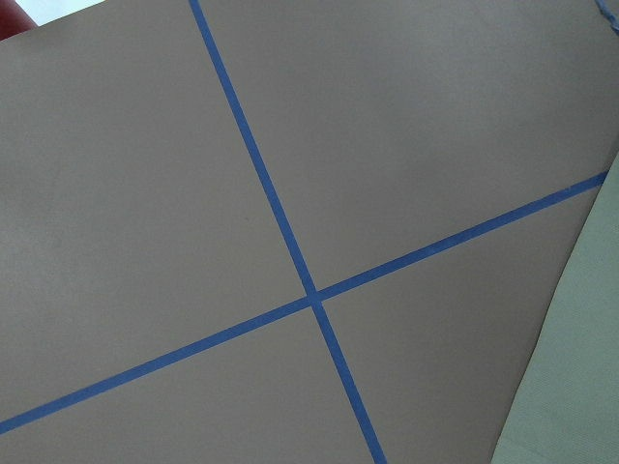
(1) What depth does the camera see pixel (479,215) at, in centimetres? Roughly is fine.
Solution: 43cm
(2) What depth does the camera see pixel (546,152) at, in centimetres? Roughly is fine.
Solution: 45cm
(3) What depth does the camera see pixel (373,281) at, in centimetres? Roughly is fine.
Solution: 43cm
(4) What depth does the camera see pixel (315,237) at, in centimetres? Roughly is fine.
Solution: 44cm
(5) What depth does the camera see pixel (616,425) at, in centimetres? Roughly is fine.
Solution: 39cm
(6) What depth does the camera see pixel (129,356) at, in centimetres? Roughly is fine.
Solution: 42cm
